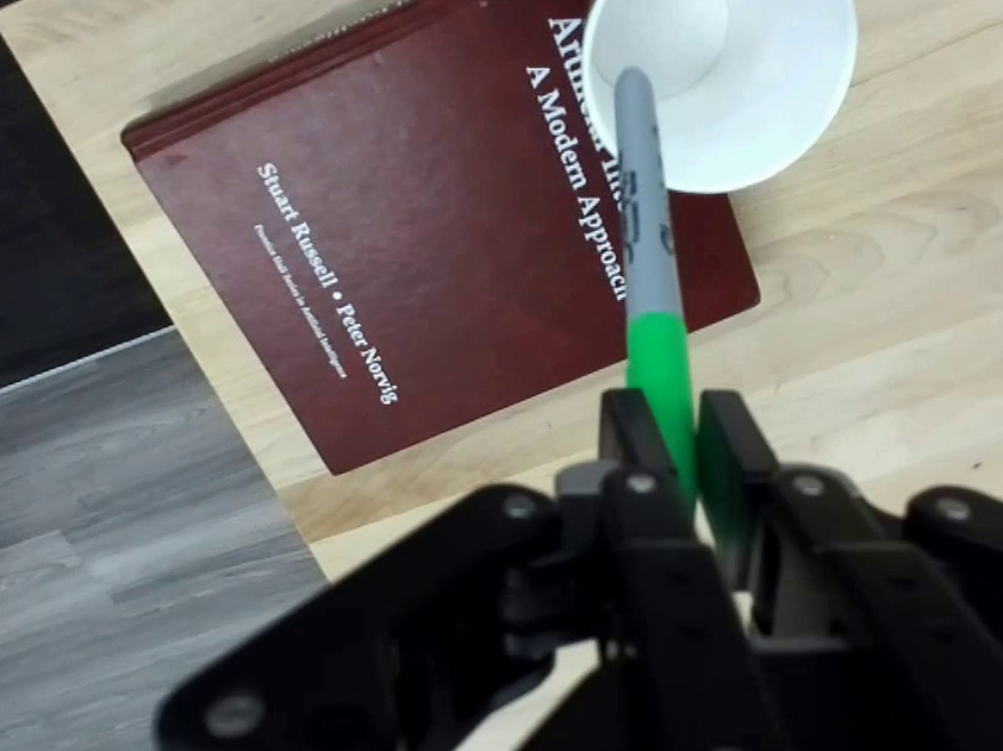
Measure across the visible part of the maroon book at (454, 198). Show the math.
Physical size ~ 19.3 cm
Edges: (372, 19), (542, 391)
Size in pixels = sqrt((542 - 372)**2 + (391 - 19)**2) = 409 px
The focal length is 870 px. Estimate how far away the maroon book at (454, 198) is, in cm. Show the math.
Depth = focal length * physical size / size in pixels = 870 * 19.3 / 409 = 41.1 cm
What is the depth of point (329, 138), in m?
0.39
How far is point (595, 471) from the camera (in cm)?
14.1
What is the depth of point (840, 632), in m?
0.10
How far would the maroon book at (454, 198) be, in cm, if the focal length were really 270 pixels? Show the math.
Depth = focal length * physical size / size in pixels = 270 * 19.3 / 409 = 12.7 cm
